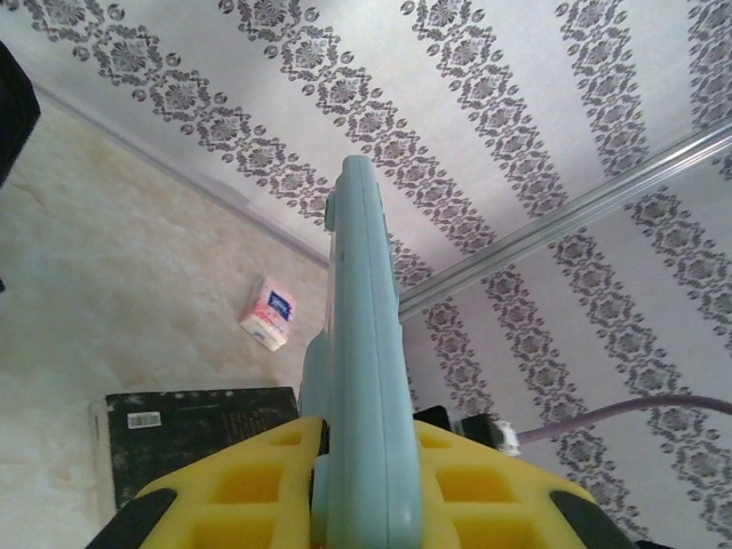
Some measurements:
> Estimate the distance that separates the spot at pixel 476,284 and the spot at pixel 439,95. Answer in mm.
409 mm
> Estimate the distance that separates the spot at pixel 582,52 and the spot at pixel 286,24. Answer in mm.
358 mm
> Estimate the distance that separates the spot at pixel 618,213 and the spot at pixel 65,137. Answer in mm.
784 mm
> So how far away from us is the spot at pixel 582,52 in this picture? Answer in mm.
540 mm
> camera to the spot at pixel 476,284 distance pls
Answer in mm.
859 mm
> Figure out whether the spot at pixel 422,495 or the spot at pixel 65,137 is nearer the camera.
The spot at pixel 422,495
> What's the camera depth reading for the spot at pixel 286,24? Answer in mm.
443 mm
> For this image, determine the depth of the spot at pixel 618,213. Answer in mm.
750 mm
